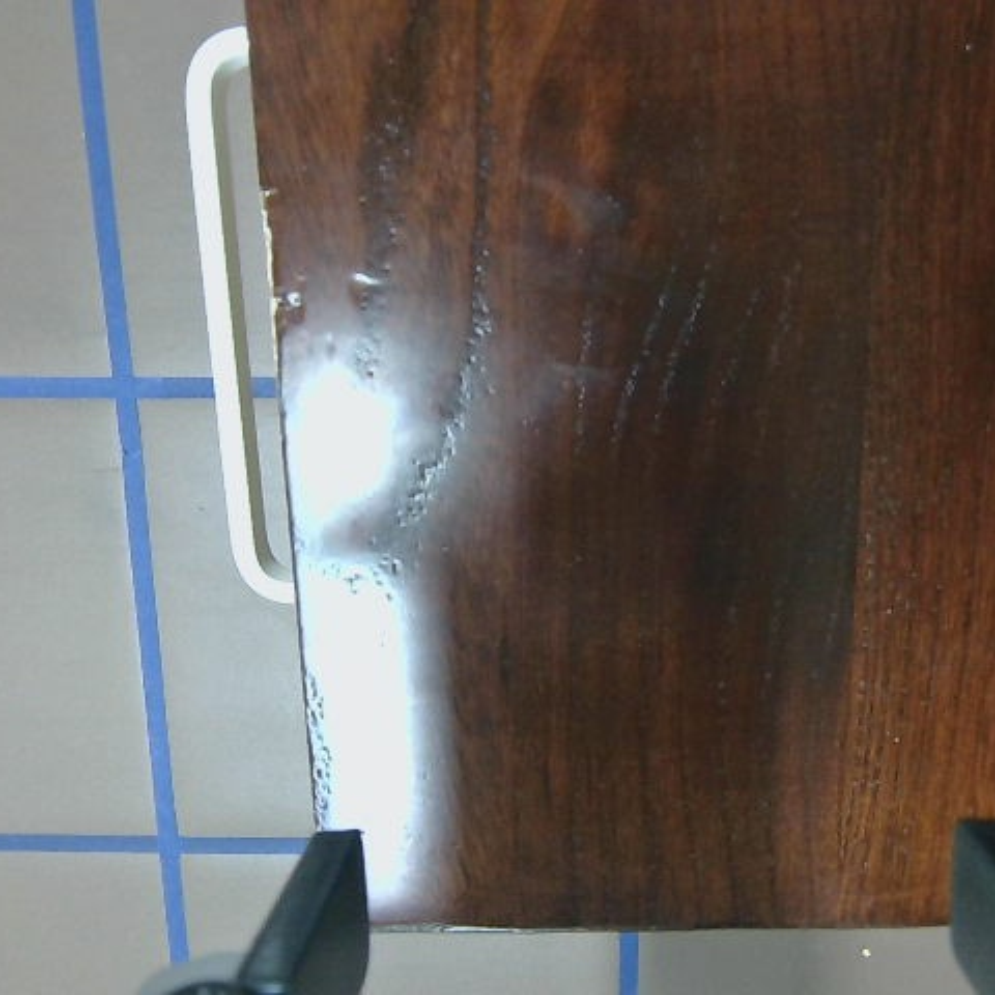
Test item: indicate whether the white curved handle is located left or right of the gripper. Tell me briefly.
Confirmed: left.
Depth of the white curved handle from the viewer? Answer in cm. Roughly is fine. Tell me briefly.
Approximately 27 centimetres.
